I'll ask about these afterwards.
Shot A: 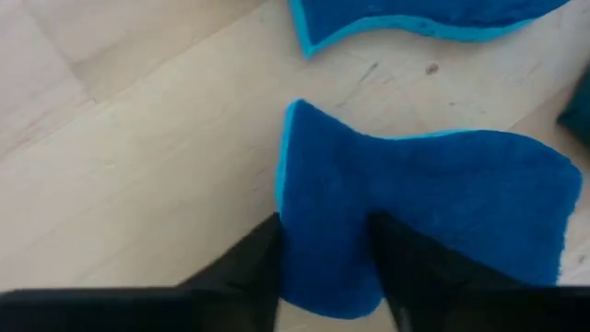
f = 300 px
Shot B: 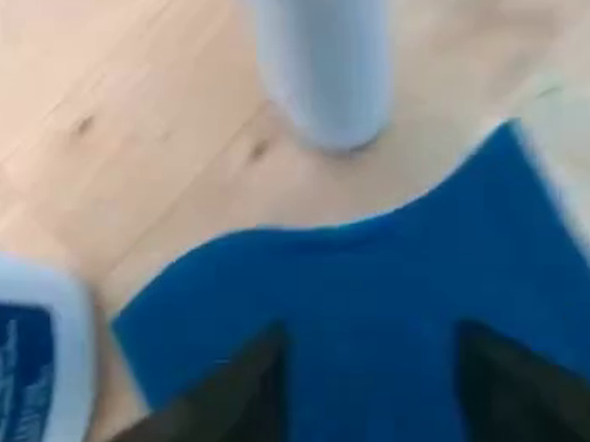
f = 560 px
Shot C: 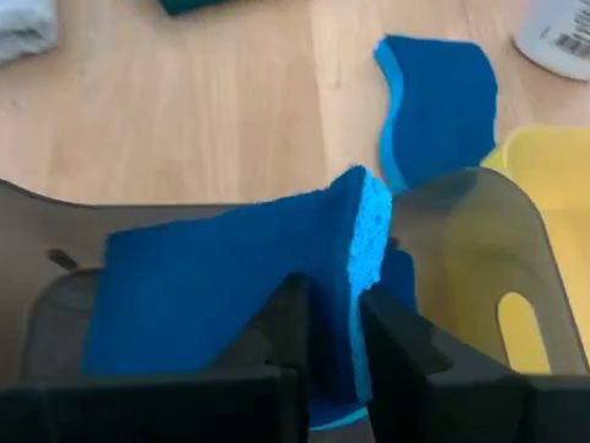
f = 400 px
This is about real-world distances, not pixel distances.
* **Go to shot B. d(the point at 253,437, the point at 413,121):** 4 in.
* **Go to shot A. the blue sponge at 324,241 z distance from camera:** 4 in.
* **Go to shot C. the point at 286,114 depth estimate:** 9 in.
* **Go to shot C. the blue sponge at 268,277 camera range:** 4 in.
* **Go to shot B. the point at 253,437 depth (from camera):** 3 in.
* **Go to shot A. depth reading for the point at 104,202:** 4 in.
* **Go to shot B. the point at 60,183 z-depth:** 6 in.
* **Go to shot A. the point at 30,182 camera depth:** 4 in.
